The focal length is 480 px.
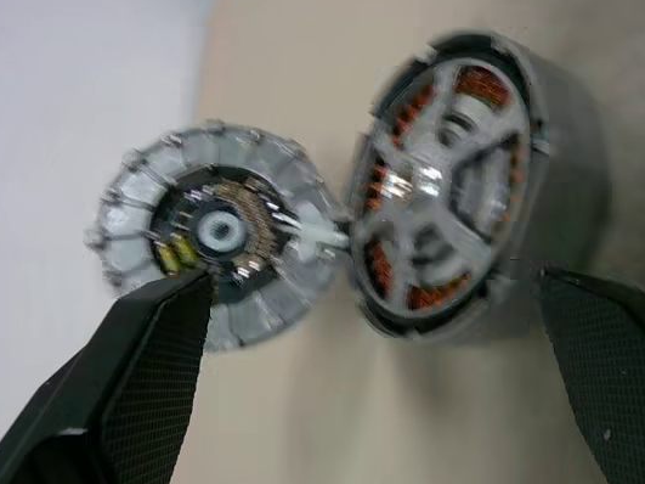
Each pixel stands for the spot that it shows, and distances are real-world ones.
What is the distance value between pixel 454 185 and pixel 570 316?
0.055m

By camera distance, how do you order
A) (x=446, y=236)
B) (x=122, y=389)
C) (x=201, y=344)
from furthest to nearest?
(x=446, y=236), (x=201, y=344), (x=122, y=389)

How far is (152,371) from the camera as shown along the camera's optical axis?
0.228 ft

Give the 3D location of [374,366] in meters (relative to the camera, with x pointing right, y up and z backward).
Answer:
(0.022, -0.052, -0.199)

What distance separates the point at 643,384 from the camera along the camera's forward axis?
0.066 metres

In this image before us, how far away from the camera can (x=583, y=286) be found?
81 mm

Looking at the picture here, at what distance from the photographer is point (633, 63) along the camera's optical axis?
0.113 m

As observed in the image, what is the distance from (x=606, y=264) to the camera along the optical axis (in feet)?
0.367

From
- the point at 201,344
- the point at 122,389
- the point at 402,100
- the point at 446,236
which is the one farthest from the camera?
the point at 402,100

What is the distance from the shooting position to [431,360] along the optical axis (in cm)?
16.6

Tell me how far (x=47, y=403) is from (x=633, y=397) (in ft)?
0.265

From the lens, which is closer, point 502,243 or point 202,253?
point 502,243

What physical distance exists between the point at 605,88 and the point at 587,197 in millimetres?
34

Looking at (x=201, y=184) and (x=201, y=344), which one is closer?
(x=201, y=344)

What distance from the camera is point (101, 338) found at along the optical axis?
0.223 feet

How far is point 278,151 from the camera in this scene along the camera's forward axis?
190 millimetres

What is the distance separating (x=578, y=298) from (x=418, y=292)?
6.2 cm

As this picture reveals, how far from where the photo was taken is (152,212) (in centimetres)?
17.9

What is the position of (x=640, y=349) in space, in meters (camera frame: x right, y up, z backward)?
(0.046, -0.016, -0.067)

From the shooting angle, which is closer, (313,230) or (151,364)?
(151,364)

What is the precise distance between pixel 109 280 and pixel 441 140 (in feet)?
0.394

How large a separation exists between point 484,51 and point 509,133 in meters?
0.028

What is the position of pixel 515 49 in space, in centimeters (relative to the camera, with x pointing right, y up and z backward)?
(4.6, 4.6, -11.1)
